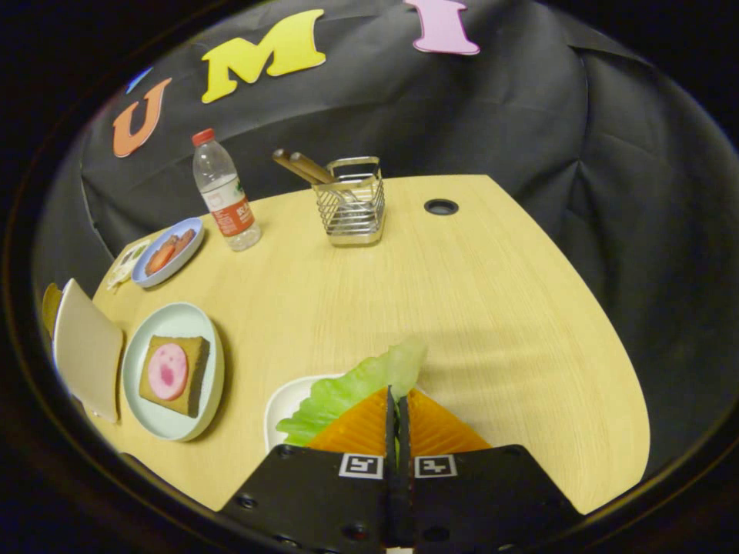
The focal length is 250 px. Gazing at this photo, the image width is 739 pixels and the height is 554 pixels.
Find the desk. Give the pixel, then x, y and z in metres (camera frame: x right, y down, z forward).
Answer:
(462, 308), at (0.094, 0.037, 0.239)

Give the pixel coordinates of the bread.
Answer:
(175,375)

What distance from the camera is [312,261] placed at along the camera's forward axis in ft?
1.098

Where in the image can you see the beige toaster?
[86, 350]

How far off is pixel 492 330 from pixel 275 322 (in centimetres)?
22.7

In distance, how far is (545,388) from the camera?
152mm

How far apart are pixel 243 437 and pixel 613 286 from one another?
33.08 inches

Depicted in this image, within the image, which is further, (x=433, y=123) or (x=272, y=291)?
(x=433, y=123)

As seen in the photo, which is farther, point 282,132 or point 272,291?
point 282,132

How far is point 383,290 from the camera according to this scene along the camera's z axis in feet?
0.904

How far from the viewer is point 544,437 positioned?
117 mm

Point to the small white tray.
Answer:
(285, 408)

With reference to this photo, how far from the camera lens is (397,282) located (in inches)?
11.07

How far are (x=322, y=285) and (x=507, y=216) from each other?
0.325 m

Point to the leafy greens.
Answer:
(354, 388)

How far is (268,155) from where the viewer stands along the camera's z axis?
1.785 feet

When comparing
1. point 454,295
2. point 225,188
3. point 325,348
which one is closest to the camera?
point 325,348

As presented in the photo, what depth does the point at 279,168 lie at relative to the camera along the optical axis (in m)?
0.580

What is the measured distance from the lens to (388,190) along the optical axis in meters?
0.484

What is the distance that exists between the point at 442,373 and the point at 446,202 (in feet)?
1.123

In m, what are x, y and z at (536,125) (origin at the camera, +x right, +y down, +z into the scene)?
(0.425, -0.486, 0.428)

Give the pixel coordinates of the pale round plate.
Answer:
[173, 323]

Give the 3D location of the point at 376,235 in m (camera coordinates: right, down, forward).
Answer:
(0.008, -0.064, 0.333)
